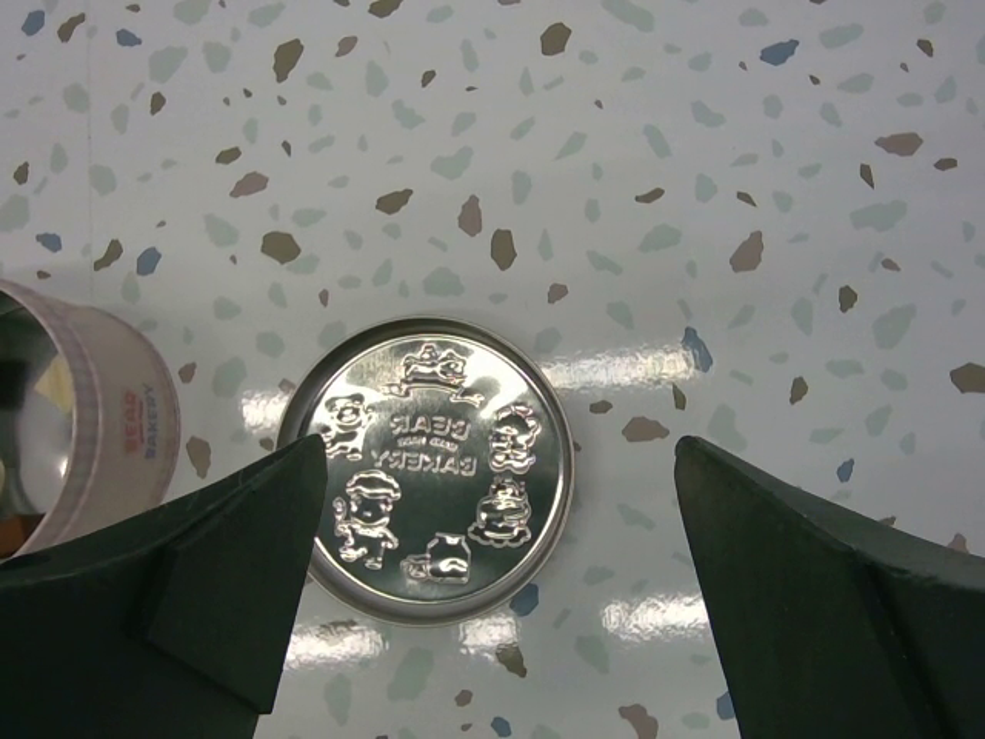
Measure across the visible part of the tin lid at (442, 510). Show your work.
True span ≈ 13.9 cm
Opposite edges: (395, 322), (469, 618)
Span in pixels = sqrt((469 - 395)^2 + (618 - 322)^2) = 305 px
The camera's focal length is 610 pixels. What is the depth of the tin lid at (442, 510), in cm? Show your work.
Distance from the camera = focal length * true span / span in pixels = 610 * 13.9 / 305 = 27.8 cm
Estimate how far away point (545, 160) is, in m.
0.296
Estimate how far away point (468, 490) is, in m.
0.280
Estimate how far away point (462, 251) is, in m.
0.295
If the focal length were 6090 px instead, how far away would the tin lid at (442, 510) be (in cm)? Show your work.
Distance from the camera = focal length * true span / span in pixels = 6090 * 13.9 / 305 = 277.5 cm
